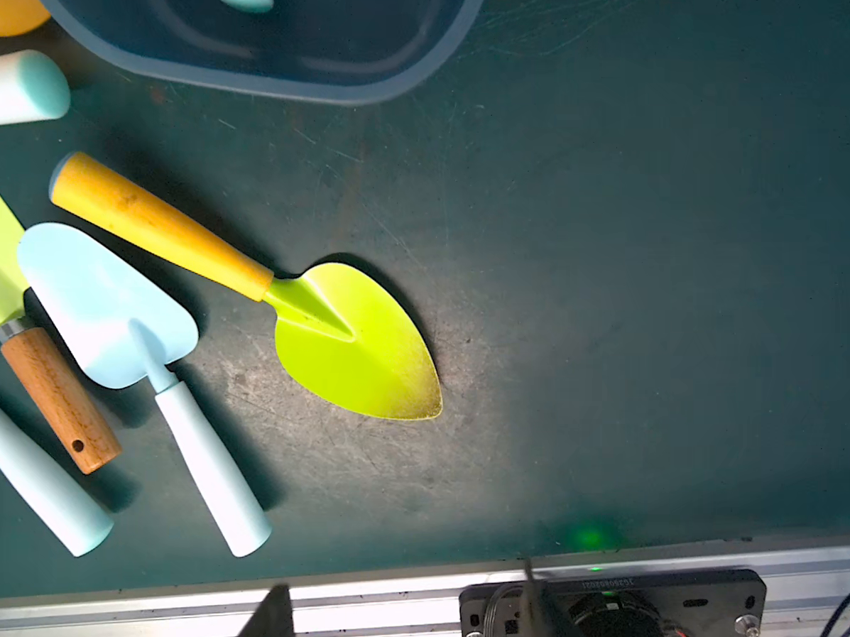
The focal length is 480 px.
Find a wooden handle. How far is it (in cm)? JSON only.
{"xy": [92, 190], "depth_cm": 21.4}
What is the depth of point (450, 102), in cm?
23.1
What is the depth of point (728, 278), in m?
0.256
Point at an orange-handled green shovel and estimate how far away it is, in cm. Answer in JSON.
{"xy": [348, 339], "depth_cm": 26.7}
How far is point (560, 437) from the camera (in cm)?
29.1
